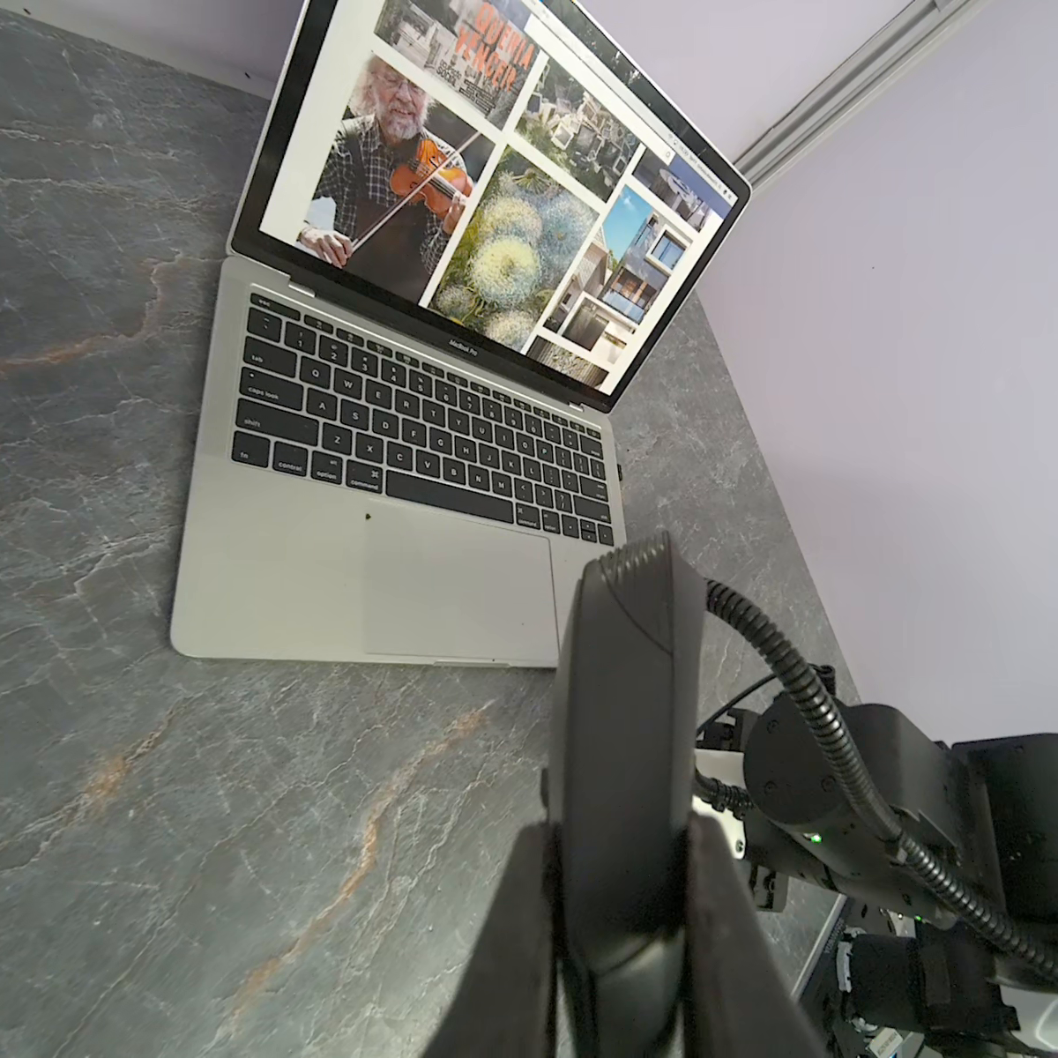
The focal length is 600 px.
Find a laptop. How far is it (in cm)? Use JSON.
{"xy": [488, 211], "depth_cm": 38.3}
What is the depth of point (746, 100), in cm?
67.2
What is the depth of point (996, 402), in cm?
65.3
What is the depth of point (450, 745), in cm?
34.3
